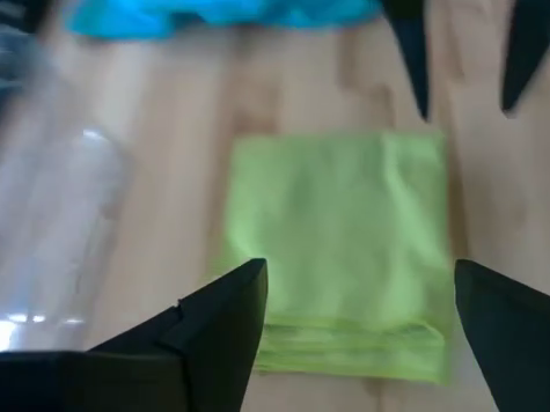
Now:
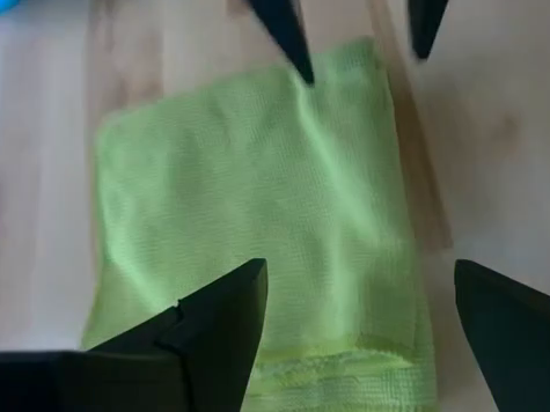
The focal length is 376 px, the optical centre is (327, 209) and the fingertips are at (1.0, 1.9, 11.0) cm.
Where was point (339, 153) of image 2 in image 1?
[412, 201]
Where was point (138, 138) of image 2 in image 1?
[266, 159]
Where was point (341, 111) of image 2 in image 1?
[417, 176]
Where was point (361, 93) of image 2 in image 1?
[432, 167]
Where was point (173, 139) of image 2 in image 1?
[292, 166]
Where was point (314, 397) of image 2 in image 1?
[368, 358]
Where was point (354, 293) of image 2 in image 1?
[412, 292]
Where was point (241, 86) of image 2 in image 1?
[346, 143]
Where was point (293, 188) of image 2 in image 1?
[375, 217]
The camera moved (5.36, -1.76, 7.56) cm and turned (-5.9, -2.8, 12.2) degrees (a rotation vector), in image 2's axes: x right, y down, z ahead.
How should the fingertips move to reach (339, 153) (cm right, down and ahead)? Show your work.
In image 1: (412, 201)
Lens distortion: small
With the camera's turn undone = (412, 201) rotated by (5.9, 2.8, -12.2) degrees = (425, 142)
Shift in x = 425 - 339 = 86 px
Pixels from centre = 425 - 327 = 98 px
Depth = (focal length · move right - pixels from centre · move ahead) / shift = (376 · 5.36 - 98 · 7.56) / 86 = (2015.36 - 740.88) / 86 = 1274.48 / 86 = 14.8 cm
Right of the camera = (x - centre x) · depth / focal length = (339 - 327) · 14.8 / 376 = 0.5 cm
Down from the camera = (y - centre y) · depth / focal length = (153 - 209) · 14.8 / 376 = -2.2 cm
Offset = (right, down, depth) - fingertips = (0.5, -2.2, 14.8) - (1.0, 1.9, 11.0) = (-0.5, -4.1, 3.8) cm
Between the fingers? no
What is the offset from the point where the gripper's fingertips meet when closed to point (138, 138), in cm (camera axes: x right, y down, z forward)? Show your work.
In image 1: (266, 159)
Lens distortion: small
With the camera's turn undone = (266, 159) rotated by (5.9, 2.8, -12.2) degrees = (270, 132)
Shift in x = 270 - 138 = 132 px
Pixels from centre = 270 - 327 = -57 px
Depth = (focal length · move right - pixels from centre · move ahead) / shift = (376 · 5.36 - (-57) · 7.56) / 132 = (2015.36 - (-430.92)) / 132 = 2446.28 / 132 = 18.5 cm
Right of the camera = (x - centre x) · depth / focal length = (138 - 327) · 18.5 / 376 = -9.3 cm
Down from the camera = (y - centre y) · depth / focal length = (138 - 209) · 18.5 / 376 = -3.5 cm
Offset = (right, down, depth) - fingertips = (-9.3, -3.5, 18.5) - (1.0, 1.9, 11.0) = (-10.3, -5.4, 7.5) cm
Between the fingers? no
